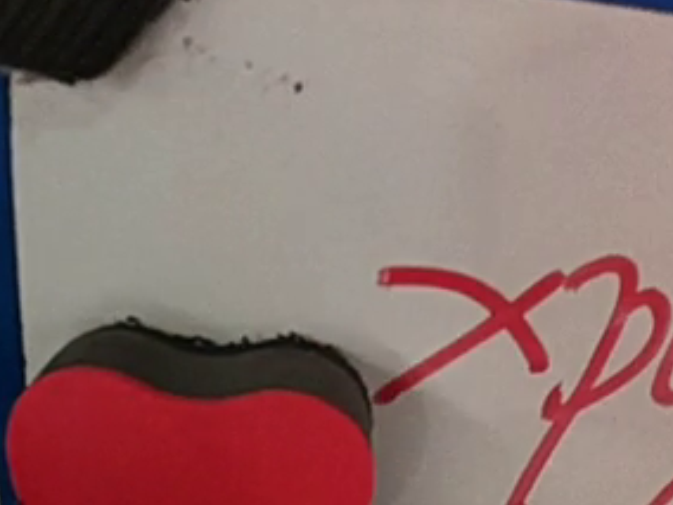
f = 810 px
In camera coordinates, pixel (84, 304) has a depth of 9.0 cm.
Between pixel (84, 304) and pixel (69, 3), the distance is 3.6 cm.
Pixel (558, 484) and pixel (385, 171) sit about 5.3 cm from each other.
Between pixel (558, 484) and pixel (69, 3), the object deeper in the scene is pixel (558, 484).
